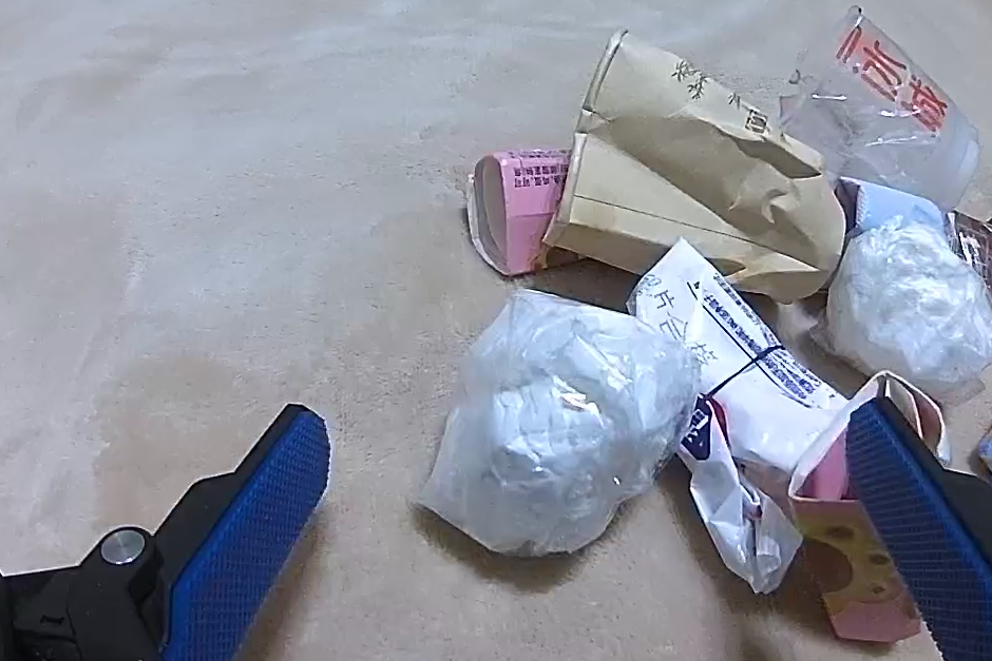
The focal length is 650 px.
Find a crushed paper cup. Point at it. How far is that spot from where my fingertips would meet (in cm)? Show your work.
Where the fingertips would meet: at (591, 404), depth ≈ 13.1 cm
Crushed paper cup: at (515, 188), depth ≈ 18.5 cm
Forward = object depth − fingertip depth = 18.5 − 13.1 = 5.4 cm
Right of the fingertips ≈ -2.2 cm
Down from the fingertips ≈ -4.8 cm
Distance = √(forward² + right² + down²) = √(5.4² + (-2.2)² + (-4.8)²) = 7.6 cm
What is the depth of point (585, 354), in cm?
11.4
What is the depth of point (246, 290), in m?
0.163
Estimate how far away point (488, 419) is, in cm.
11.3
